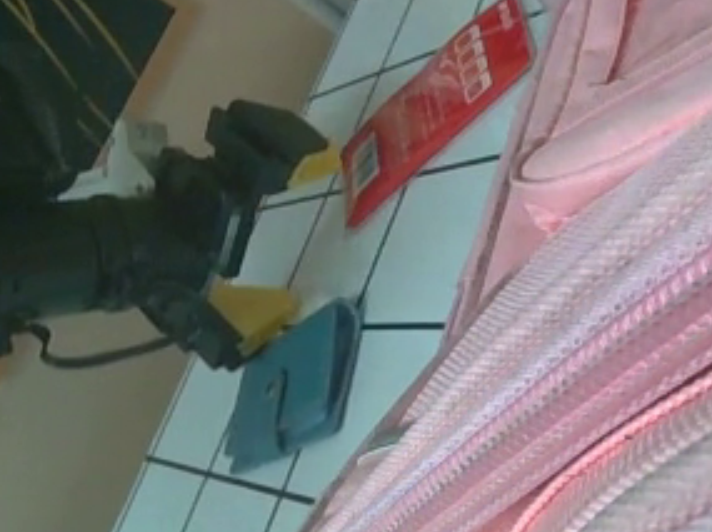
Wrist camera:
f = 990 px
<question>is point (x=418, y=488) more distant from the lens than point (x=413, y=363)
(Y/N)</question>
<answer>N</answer>
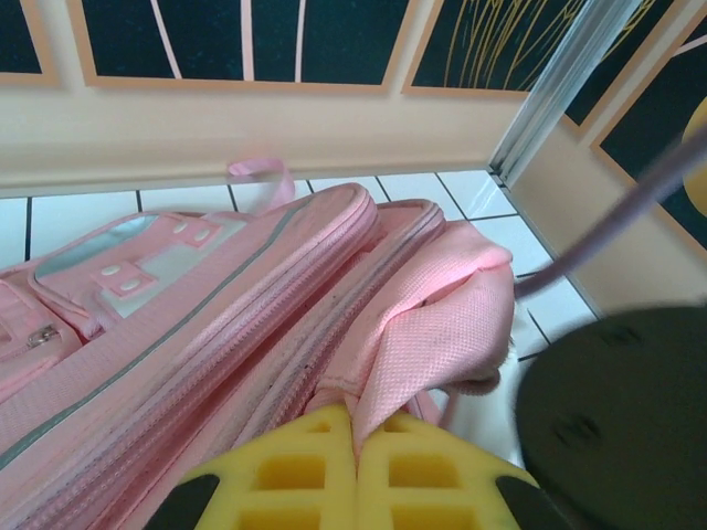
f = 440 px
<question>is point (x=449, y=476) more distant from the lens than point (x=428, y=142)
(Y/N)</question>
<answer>N</answer>
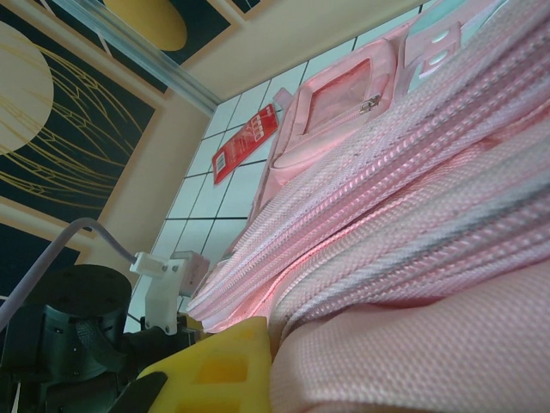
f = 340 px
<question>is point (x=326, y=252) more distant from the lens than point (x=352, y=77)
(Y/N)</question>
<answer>N</answer>
